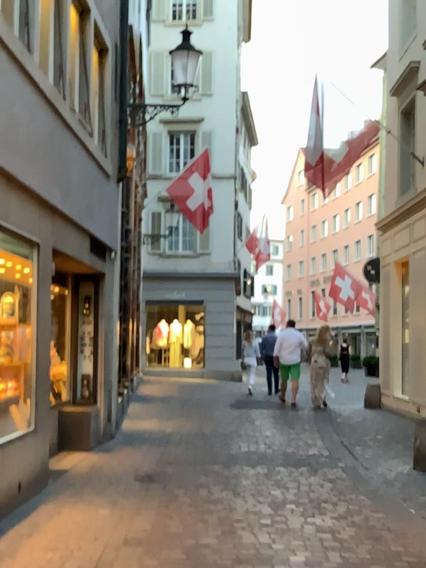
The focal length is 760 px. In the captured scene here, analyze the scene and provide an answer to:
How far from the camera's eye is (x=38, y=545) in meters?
4.68

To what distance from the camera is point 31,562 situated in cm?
434

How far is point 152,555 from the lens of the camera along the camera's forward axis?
463 centimetres

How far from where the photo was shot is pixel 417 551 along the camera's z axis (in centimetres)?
484
